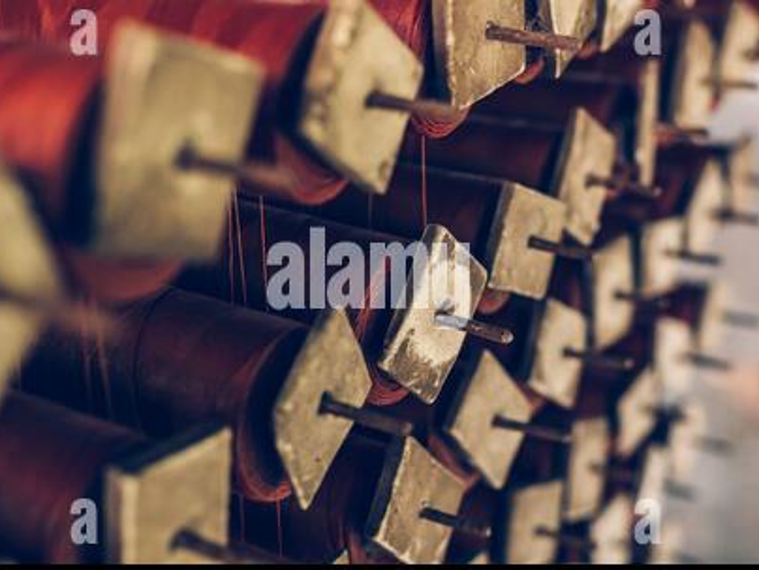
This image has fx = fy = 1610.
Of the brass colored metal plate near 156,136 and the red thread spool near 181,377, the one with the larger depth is the red thread spool.
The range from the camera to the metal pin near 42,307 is 18.4 inches.
